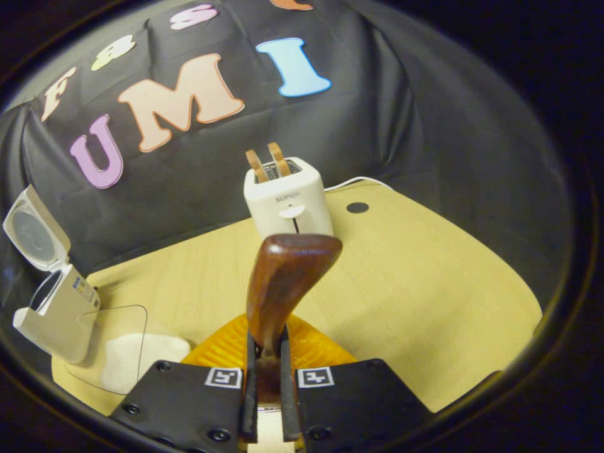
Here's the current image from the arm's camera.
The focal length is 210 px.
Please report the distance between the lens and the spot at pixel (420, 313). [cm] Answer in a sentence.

Measured from the camera, the spot at pixel (420, 313) is 22.0 cm away.

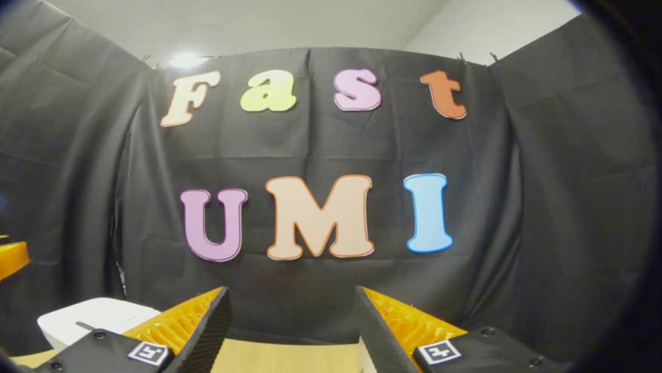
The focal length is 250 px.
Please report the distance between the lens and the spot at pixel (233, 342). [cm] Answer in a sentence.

Measured from the camera, the spot at pixel (233, 342) is 59.2 cm away.

